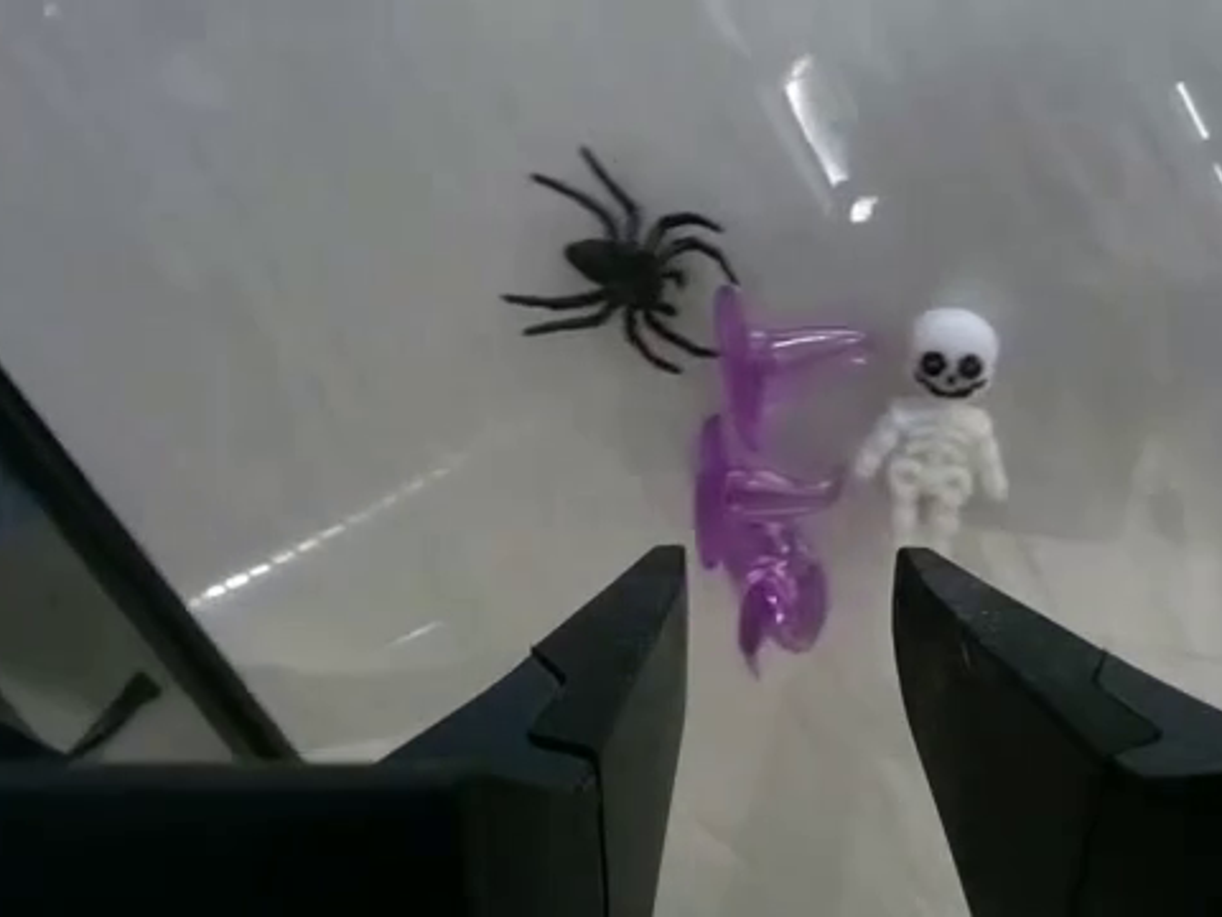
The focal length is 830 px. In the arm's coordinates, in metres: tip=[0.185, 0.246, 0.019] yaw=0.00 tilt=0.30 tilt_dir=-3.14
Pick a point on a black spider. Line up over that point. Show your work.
Black spider: pixel (619, 263)
Where the gripper would land: (840, 533)
Error right in the image ≈ -0.034 m
Error up in the image ≈ 0.040 m
Image right, in the arm's axes = (cos(yaw), sin(yaw)) = (cos(0.00), sin(0.00)) = (1.000, 0.000)
Image up, in the arm's axes = (-sin(yaw), cos(yaw)) = (0.000, 1.000)
Move = error right * image right + error up * image up = -0.034 * (1.000, 0.000) + 0.040 * (0.000, 1.000) = (-0.034, 0.040) m
Goal = tip + move = (0.185, 0.246) + (-0.034, 0.040) = (0.151, 0.286) m
Distance to move = sqrt((-0.034)^2 + 0.040^2) = 0.052 m
Lined up before the move (within 0.02 m)? 0.052 >= 0.02, so no
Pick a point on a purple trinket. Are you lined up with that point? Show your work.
Purple trinket: pixel (762, 485)
Where the gripper would land: (840, 533)
Error right in the image ≈ -0.012 m
Error up in the image ≈ 0.008 m
Image right, in the arm's axes = (cos(yaw), sin(yaw)) = (cos(0.00), sin(0.00)) = (1.000, 0.000)
Image up, in the arm's axes = (-sin(yaw), cos(yaw)) = (0.000, 1.000)
Move = error right * image right + error up * image up = -0.012 * (1.000, 0.000) + 0.008 * (0.000, 1.000) = (-0.012, 0.008) m
Goal = tip + move = (0.185, 0.246) + (-0.012, 0.008) = (0.173, 0.254) m
Distance to move = sqrt((-0.012)^2 + 0.008^2) = 0.014 m
Lined up (within 0.02 m)? 0.014 < 0.02, so yes
